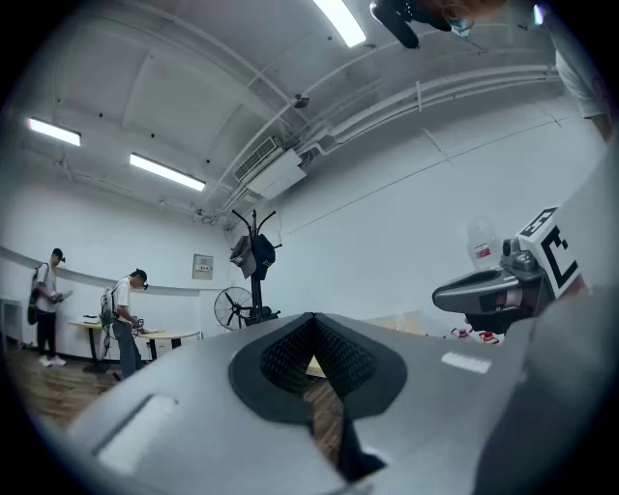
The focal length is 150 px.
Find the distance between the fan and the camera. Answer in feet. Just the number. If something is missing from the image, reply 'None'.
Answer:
7.3
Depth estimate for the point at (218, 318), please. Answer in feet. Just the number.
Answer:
6.9
